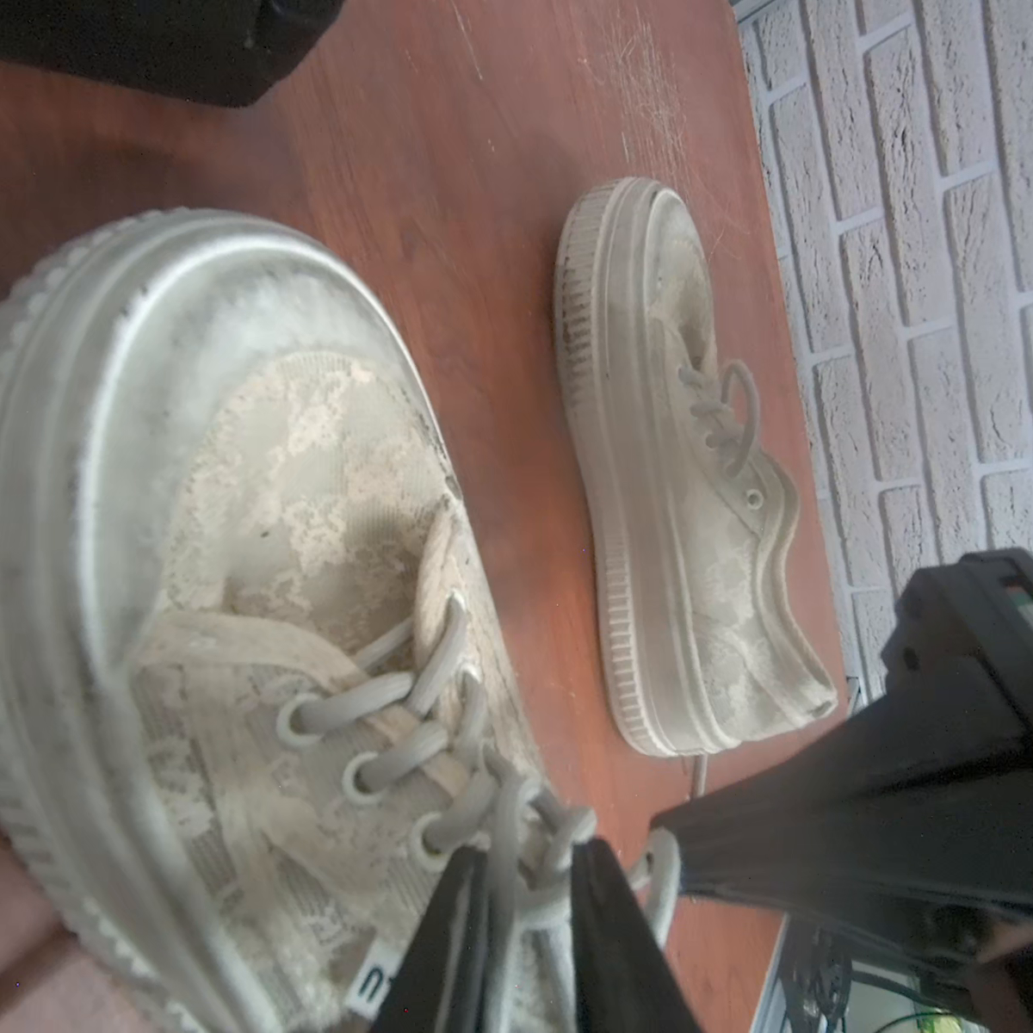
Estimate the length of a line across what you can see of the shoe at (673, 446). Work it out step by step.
Real size ~ 23.4 cm
Edge pixels: (621, 179), (732, 745)
Size in the image = sqrt((732 - 621)**2 + (745 - 179)**2) = 577 px
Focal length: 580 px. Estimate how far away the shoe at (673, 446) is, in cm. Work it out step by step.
Depth = focal length * real size / size in the image = 580 * 23.4 / 577 = 23.5 cm
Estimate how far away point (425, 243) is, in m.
0.203
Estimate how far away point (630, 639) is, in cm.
25.2
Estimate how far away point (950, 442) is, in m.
0.598
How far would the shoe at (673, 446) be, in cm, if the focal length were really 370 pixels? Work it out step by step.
Depth = focal length * real size / size in the image = 370 * 23.4 / 577 = 15.0 cm
